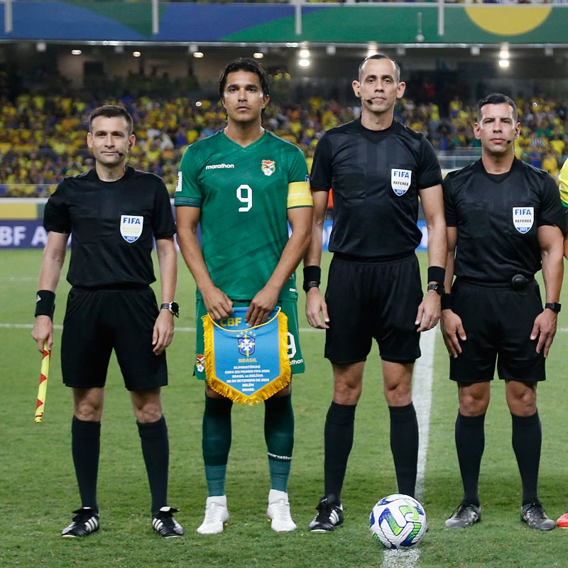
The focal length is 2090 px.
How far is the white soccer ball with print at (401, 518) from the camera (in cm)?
891.4
